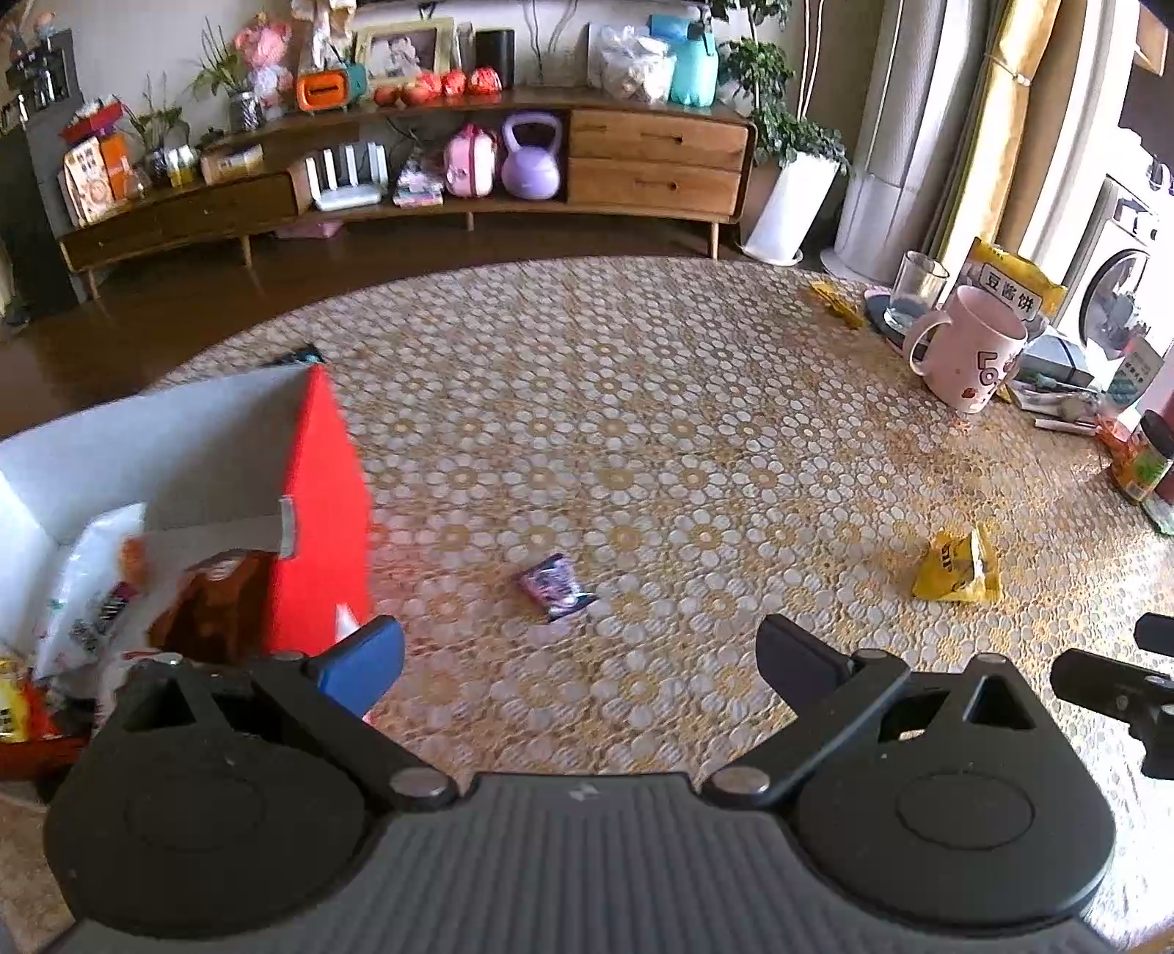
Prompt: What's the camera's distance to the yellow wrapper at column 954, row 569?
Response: 28.0 centimetres.

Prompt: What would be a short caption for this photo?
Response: Robot gripper over a living-room table

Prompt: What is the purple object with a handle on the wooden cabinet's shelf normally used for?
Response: Strength exercise

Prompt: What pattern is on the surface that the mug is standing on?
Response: A repeating flower pattern

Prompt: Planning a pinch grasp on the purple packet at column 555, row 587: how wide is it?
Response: Approximately 2.5 centimetres.

